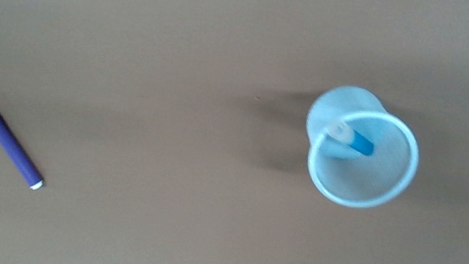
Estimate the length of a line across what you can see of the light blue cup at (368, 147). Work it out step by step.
Physical size ≈ 9.0 cm
Edge pixels: (309, 147), (418, 147)
Size in the image = 418 - 309 = 109 px
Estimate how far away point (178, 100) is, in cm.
42.7
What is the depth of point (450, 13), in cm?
36.4
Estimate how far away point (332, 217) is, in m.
0.47
